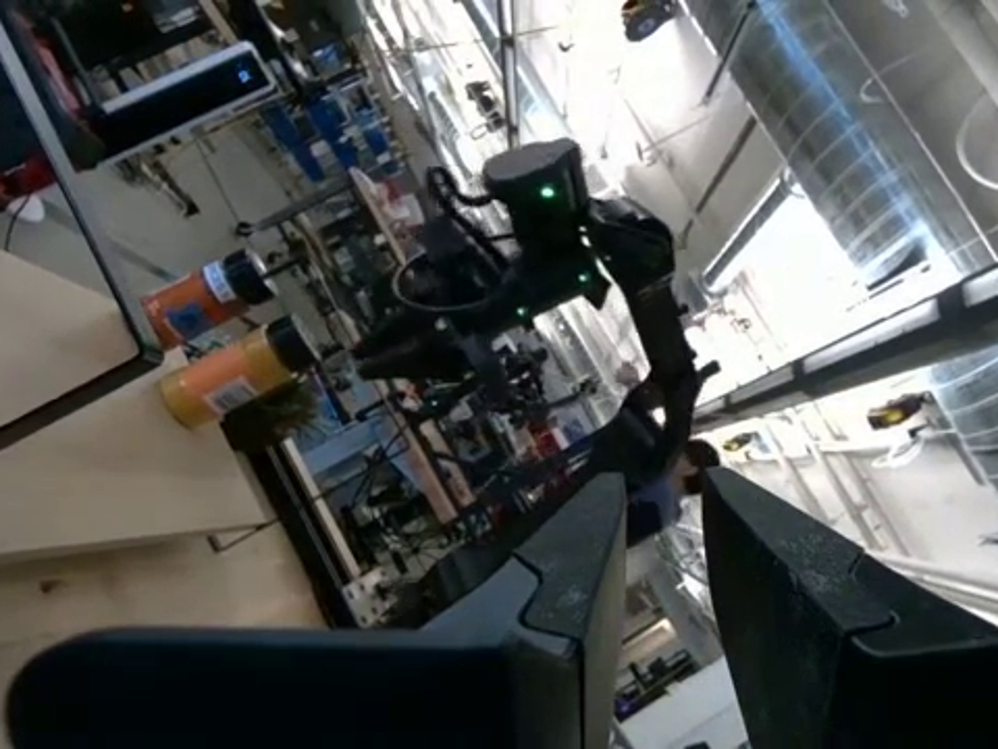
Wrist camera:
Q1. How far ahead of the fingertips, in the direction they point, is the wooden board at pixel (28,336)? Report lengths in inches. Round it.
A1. 11 in

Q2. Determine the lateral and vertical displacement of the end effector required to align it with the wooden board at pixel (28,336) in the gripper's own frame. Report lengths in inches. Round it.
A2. 13 in left and 2 in down

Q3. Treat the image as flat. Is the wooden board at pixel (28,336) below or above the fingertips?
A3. above

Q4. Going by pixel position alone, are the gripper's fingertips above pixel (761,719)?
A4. yes

